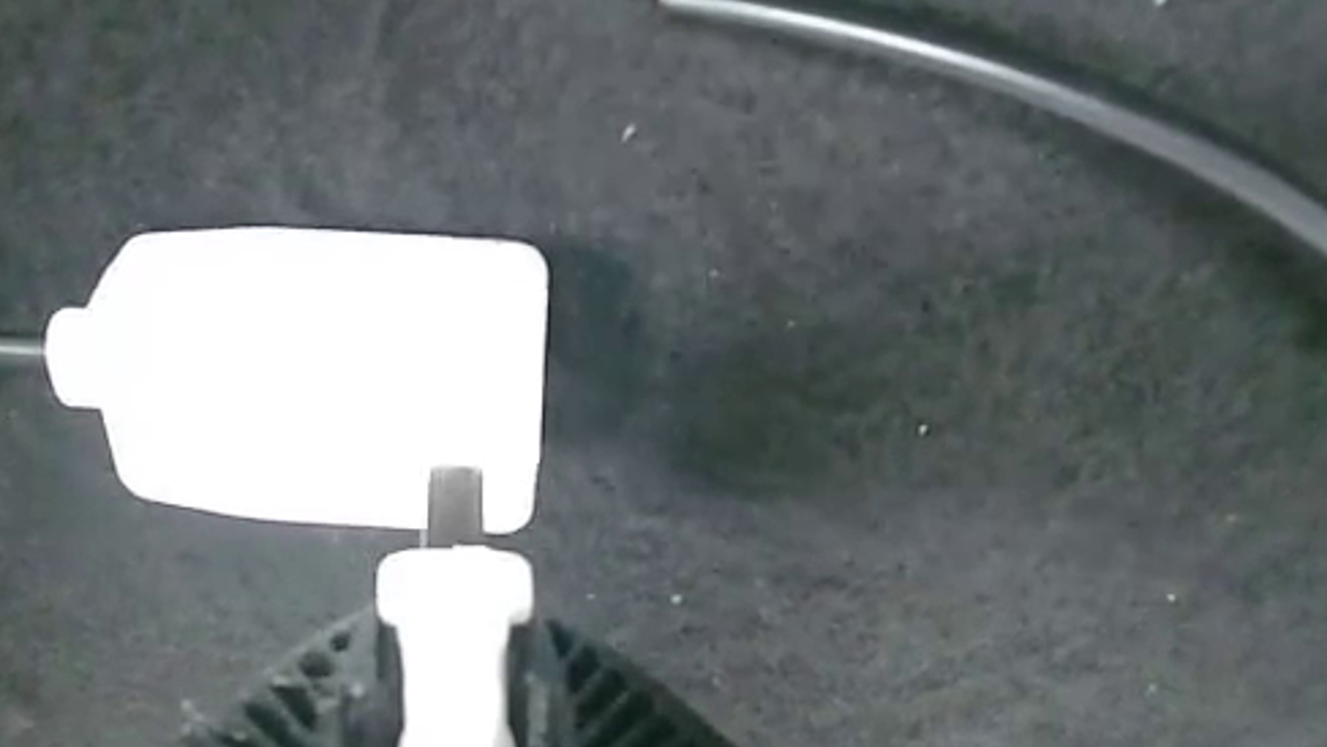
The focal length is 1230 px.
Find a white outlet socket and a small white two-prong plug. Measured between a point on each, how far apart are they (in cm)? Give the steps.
White outlet socket: at (322, 369), depth ~ 12.8 cm
Small white two-prong plug: at (459, 726), depth ~ 12.4 cm
Offset in the image plane ~ 3.9 cm
Depth offset = 12.8 - 12.4 = 0.4 cm
Straight-line distance = sqrt(offset in the image plane**2 + depth offset**2) = sqrt(3.9**2 + 0.4**2) = 3.9 cm
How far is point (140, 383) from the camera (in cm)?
13.0
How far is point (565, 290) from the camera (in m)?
0.143
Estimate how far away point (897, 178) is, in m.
0.131
